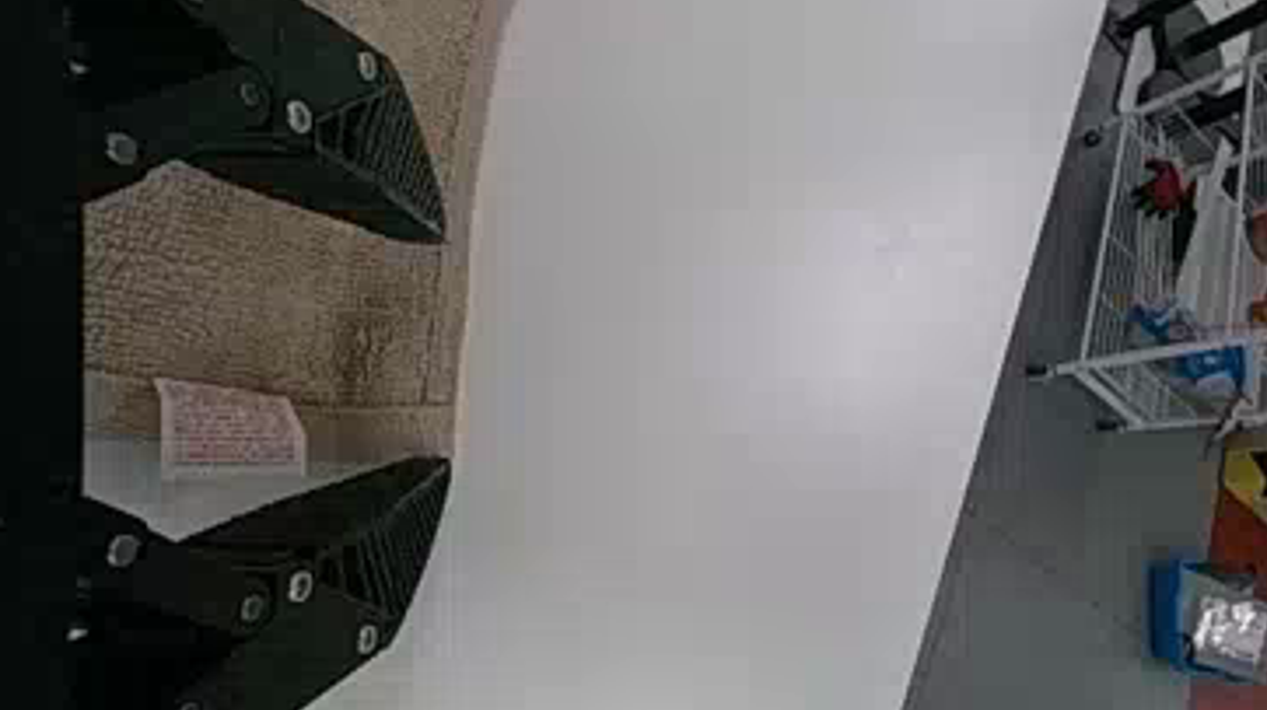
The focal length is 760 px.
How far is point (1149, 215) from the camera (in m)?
1.688
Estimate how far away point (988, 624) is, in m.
1.412
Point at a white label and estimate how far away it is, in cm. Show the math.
Pixel: (229, 431)
Opposite edges: (231, 389), (231, 470)
Apparent span = 470 - 389 = 81 px
True span: about 1.9 cm
Distance = focal length * true span / apparent span = 760 * 1.9 / 81 = 17.8 cm
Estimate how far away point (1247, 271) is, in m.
1.398
